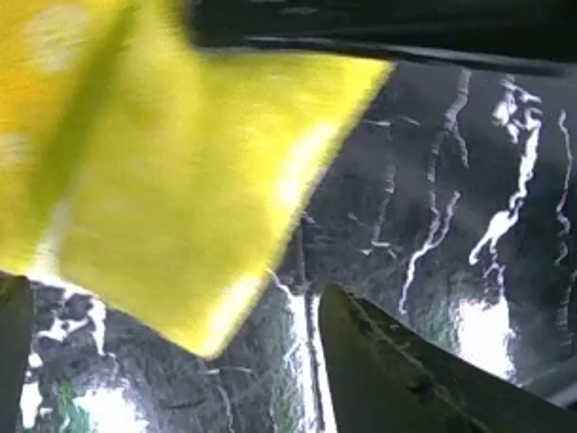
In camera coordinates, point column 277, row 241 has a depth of 16 centimeters.
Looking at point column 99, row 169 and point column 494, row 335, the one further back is point column 494, row 335.
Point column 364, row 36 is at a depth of 14 centimeters.
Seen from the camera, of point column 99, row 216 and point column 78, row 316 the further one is point column 78, row 316.
